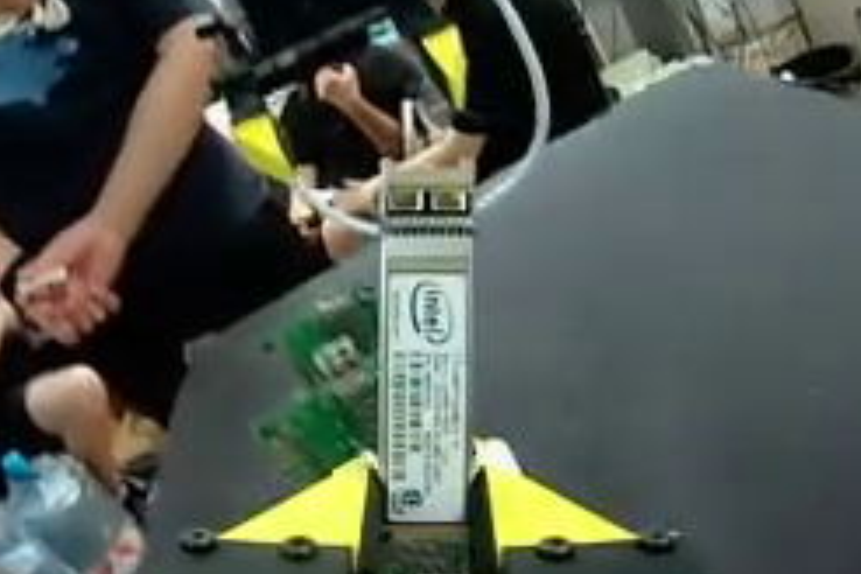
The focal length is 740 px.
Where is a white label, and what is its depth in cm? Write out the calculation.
Position in the image: (425, 386)
Edges: (425, 271), (425, 523)
Apparent size = 523 - 271 = 252 px
Real size ~ 3.9 cm
Distance = focal length * real size / apparent size = 740 * 3.9 / 252 = 11.5 cm
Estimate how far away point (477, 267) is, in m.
0.655
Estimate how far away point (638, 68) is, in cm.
247.4
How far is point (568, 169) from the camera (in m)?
0.742
